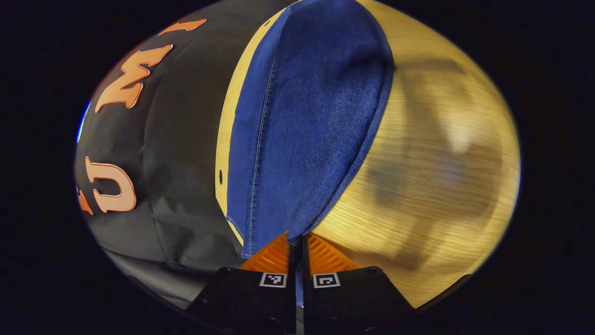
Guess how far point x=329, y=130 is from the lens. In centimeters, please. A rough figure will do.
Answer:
Approximately 10 centimeters
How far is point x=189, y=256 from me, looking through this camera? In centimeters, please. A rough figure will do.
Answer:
Approximately 36 centimeters
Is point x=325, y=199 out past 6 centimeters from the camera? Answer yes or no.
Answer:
Yes
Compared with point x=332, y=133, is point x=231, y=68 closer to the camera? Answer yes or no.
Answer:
No
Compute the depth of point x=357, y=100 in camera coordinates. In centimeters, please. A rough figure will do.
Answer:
Approximately 8 centimeters
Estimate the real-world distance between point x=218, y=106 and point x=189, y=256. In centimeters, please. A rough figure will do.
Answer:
Approximately 65 centimeters
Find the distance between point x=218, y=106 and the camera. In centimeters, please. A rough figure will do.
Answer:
Approximately 44 centimeters
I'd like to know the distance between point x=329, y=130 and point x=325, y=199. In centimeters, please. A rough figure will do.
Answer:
Approximately 6 centimeters
